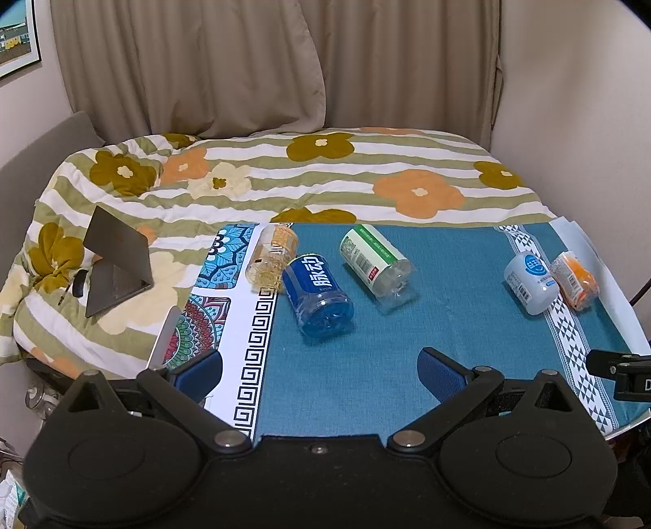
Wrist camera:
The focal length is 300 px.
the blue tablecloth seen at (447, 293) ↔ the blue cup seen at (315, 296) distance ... 195 millimetres
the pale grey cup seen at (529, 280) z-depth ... 337 millimetres
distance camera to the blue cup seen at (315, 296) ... 328 millimetres
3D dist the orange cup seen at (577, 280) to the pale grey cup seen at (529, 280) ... 105 millimetres
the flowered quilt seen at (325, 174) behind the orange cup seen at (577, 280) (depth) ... 647 millimetres
